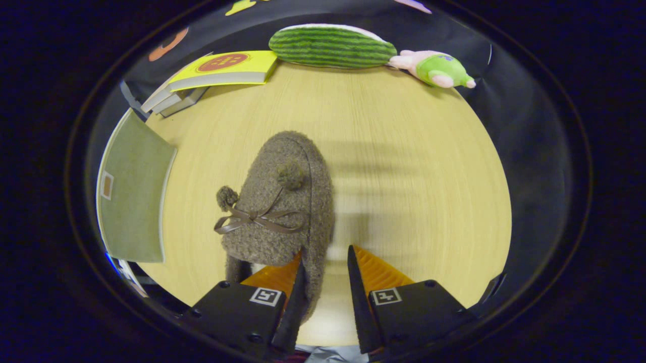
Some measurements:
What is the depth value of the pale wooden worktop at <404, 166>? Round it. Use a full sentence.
Looking through the camera, the pale wooden worktop at <404, 166> is about 21 cm away.
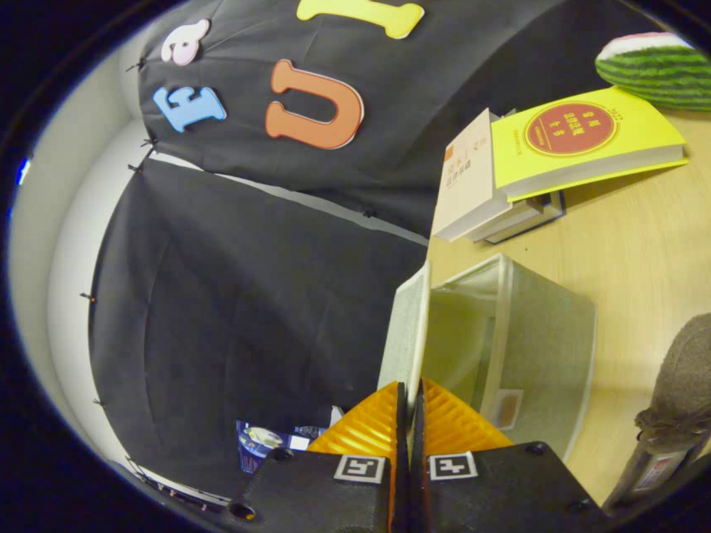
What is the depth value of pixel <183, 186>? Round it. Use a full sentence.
Looking through the camera, pixel <183, 186> is about 109 cm away.
